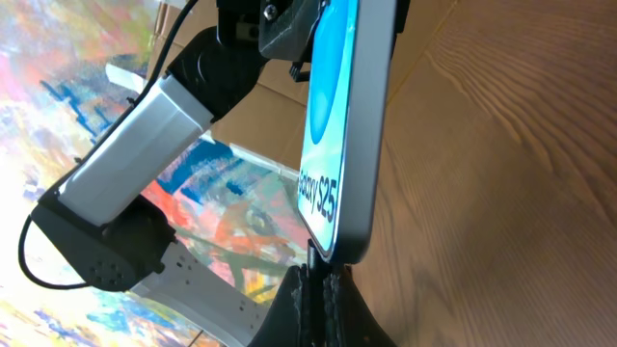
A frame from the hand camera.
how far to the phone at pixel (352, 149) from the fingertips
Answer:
0.051 m
